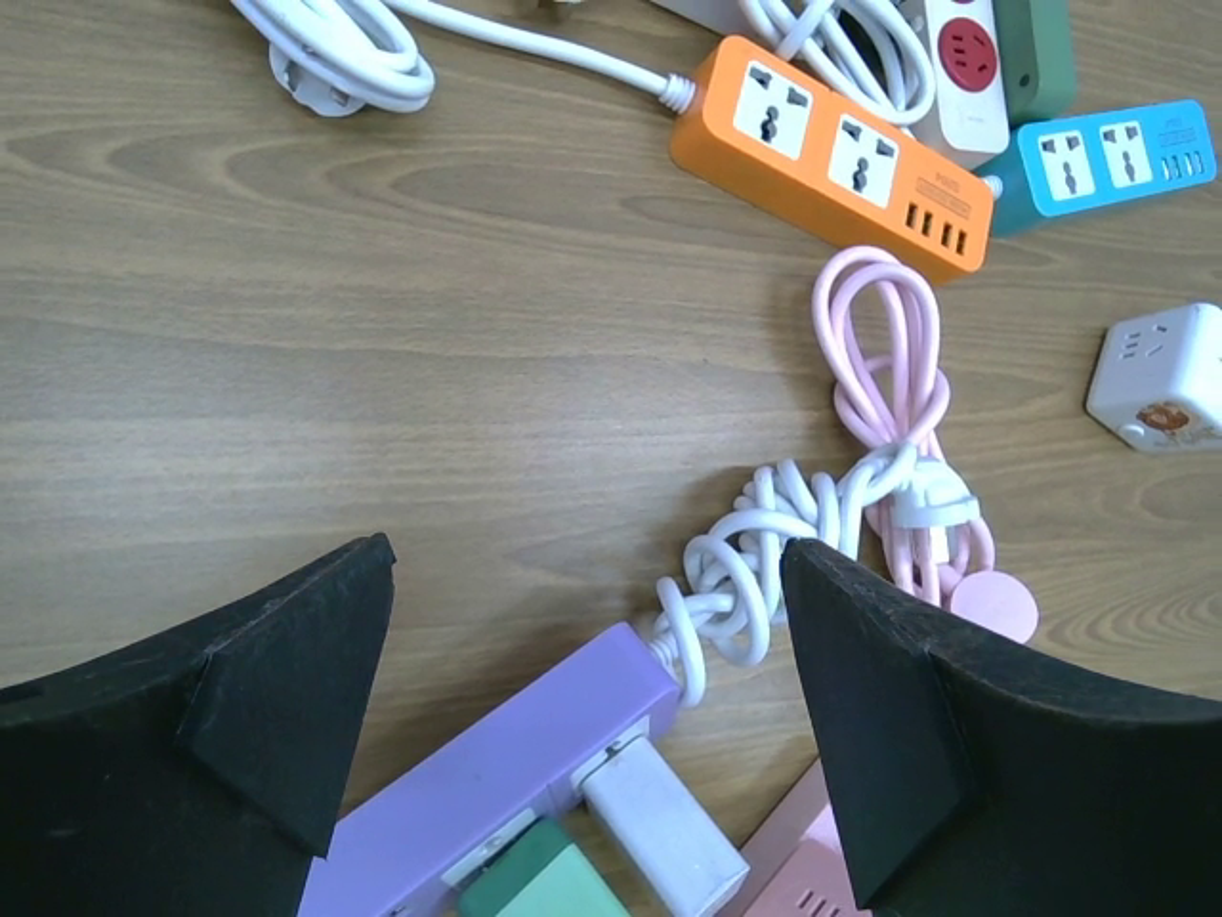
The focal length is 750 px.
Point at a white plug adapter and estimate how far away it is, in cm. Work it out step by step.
Pixel: (638, 797)
Opposite edges: (631, 859), (700, 804)
Size in pixels = sqrt((700 - 631)^2 + (859 - 804)^2) = 88 px
Actual size ≈ 2.9 cm
Depth = focal length * actual size / size in pixels = 750 * 2.9 / 88 = 24.7 cm
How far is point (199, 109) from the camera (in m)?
0.263
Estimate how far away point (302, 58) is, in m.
0.244
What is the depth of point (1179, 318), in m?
0.389
